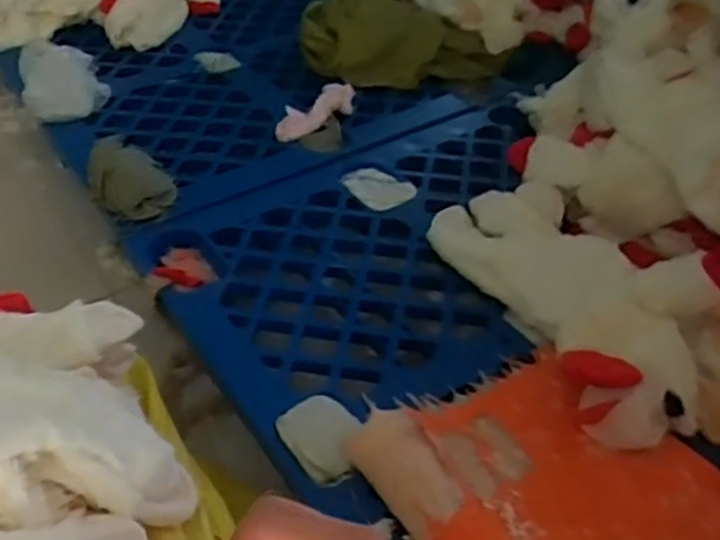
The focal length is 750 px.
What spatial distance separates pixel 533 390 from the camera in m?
1.088

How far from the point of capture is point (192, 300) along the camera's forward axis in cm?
125.2

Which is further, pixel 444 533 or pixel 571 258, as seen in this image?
pixel 571 258

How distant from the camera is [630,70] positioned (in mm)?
1407

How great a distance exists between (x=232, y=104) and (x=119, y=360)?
92.7 cm

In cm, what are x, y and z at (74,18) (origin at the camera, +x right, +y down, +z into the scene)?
(-83.0, -72.9, 214.8)

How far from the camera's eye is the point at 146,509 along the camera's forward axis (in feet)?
2.545

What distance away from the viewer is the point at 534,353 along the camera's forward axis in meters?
1.160

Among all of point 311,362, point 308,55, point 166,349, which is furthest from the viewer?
point 308,55

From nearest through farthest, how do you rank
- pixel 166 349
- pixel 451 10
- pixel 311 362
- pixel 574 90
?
pixel 311 362 < pixel 166 349 < pixel 574 90 < pixel 451 10

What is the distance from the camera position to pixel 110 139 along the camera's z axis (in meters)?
1.460

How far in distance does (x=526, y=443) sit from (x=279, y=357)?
39.0 centimetres

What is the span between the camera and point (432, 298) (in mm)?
1284

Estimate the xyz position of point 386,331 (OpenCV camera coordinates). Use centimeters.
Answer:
(4.3, 9.9, 121.0)

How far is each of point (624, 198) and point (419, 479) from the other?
0.660 m

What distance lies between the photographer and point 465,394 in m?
1.092

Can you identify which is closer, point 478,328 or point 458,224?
point 478,328

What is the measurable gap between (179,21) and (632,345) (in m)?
1.624

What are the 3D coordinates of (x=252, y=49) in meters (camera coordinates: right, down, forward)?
(-0.293, -0.598, 2.023)

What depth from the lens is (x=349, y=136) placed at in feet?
5.551

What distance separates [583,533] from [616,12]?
975 mm

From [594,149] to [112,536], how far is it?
40.31 inches

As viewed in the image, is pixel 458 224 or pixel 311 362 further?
pixel 458 224
